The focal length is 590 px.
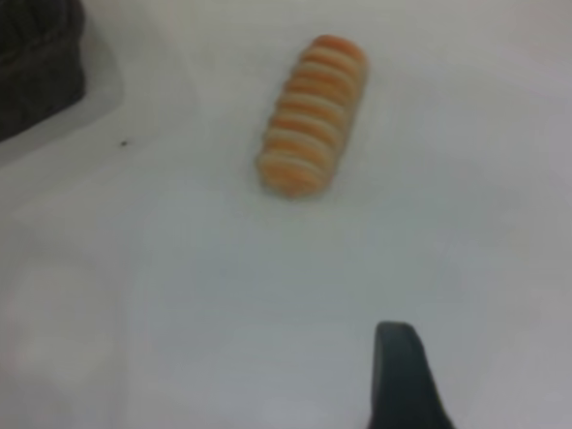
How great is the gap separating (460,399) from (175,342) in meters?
0.208

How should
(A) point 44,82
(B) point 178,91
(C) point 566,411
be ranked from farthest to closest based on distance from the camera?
(B) point 178,91 → (A) point 44,82 → (C) point 566,411

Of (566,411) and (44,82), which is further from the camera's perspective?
(44,82)

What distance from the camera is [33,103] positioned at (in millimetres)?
480

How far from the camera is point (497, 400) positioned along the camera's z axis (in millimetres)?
416

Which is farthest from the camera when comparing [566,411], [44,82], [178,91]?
[178,91]

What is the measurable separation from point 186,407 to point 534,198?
1.022 ft

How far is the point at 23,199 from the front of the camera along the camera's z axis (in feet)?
1.595

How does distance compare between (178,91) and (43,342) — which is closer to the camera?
(43,342)

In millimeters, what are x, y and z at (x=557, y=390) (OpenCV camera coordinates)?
(190, 123, 417)

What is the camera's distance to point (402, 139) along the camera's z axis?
497 millimetres

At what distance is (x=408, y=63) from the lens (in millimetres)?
525

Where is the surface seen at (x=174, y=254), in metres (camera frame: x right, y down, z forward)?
(-0.088, 0.031, 0.464)

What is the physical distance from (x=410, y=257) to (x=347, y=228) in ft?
0.175

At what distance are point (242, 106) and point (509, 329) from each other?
0.280 metres

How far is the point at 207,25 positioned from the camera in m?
0.547

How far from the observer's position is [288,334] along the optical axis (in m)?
0.438

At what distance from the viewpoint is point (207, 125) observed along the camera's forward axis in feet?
1.665

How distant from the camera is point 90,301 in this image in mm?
452

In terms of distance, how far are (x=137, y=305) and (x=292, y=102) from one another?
19.9cm

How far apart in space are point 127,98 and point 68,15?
0.088m

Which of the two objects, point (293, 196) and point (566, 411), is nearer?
point (566, 411)

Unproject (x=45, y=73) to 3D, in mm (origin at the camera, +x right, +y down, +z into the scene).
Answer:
(-184, -108, 453)
